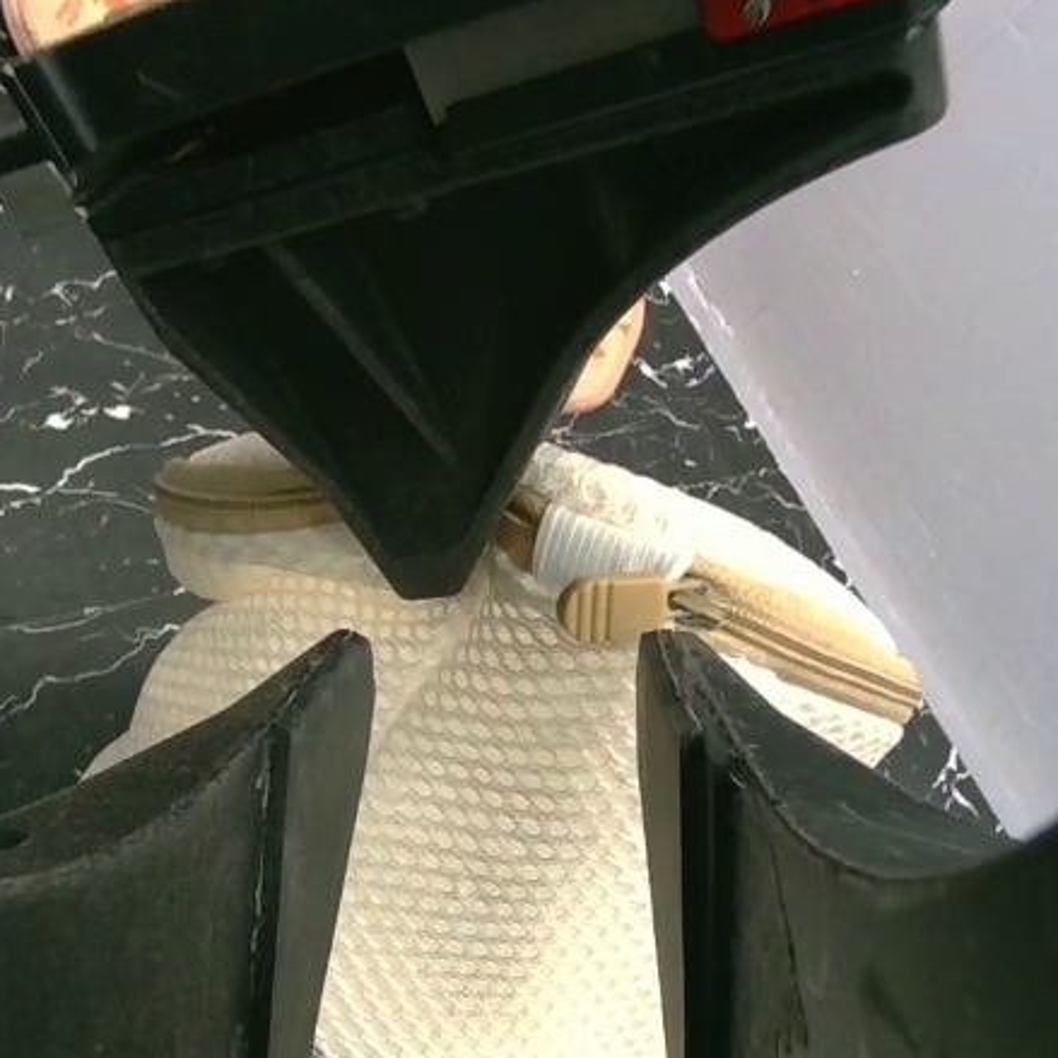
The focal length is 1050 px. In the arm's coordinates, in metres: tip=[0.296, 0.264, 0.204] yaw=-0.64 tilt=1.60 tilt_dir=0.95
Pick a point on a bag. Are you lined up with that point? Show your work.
Bag: pixel (490, 994)
Spot straight below the gripper: (68, 1000)
Gap right in the picture: about 0.036 m
Gap up in the picture: about -0.027 m
Picture right, in the arm's axes = (cos(yaw), sin(yaw)) = (cos(-0.64), sin(-0.64)) = (0.802, -0.597)
Picture up, in the arm's axes = (-sin(yaw), cos(yaw)) = (0.597, 0.802)
Move = gap right * picture right + gap up * picture up = 0.036 * (0.802, -0.597) + (-0.027) * (0.597, 0.802) = (0.013, -0.043) m
Goal = tip + move = (0.296, 0.264) + (0.013, -0.043) = (0.309, 0.221) m
Distance to move = sqrt(0.013^2 + (-0.043)^2) = 0.045 m
Lined up (within 0.02 m)? 0.045 >= 0.02, so no
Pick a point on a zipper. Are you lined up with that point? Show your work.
Zipper: pixel (757, 620)
Spot straight below the gripper: (68, 1000)
Gap right in the picture: about 0.037 m
Gap up in the picture: about 0.011 m
Picture right, in the arm's axes = (cos(yaw), sin(yaw)) = (cos(-0.64), sin(-0.64)) = (0.802, -0.597)
Picture up, in the arm's axes = (-sin(yaw), cos(yaw)) = (0.597, 0.802)
Move = gap right * picture right + gap up * picture up = 0.037 * (0.802, -0.597) + 0.011 * (0.597, 0.802) = (0.036, -0.013) m
Goal = tip + move = (0.296, 0.264) + (0.036, -0.013) = (0.332, 0.251) m
Distance to move = sqrt(0.036^2 + (-0.013)^2) = 0.038 m
Lined up (within 0.02 m)? 0.038 >= 0.02, so no
